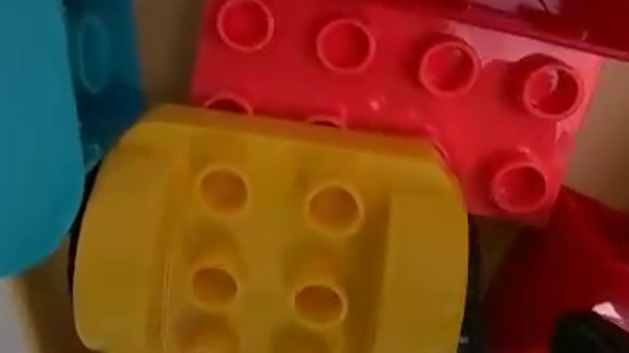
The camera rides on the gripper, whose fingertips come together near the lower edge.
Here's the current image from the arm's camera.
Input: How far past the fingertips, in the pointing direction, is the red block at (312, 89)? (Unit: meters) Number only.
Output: 0.03
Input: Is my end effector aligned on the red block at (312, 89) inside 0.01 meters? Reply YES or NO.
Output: NO.
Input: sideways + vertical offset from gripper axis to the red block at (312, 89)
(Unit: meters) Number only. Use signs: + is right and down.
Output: (0.01, -0.03)
